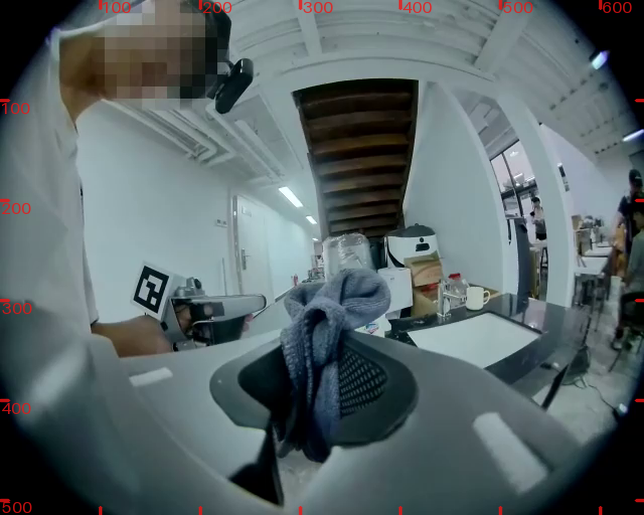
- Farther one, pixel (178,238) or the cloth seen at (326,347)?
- pixel (178,238)
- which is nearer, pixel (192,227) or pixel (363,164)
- pixel (192,227)
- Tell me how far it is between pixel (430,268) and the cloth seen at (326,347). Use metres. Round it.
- 1.5 meters
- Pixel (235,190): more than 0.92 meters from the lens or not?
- yes
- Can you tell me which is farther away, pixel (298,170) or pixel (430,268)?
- pixel (298,170)
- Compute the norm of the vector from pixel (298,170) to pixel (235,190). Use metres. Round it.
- 1.1 meters
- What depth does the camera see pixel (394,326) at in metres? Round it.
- 0.6 meters
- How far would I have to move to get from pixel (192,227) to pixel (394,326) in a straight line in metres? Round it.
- 2.0 meters
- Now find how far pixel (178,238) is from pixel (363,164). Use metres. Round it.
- 2.3 meters
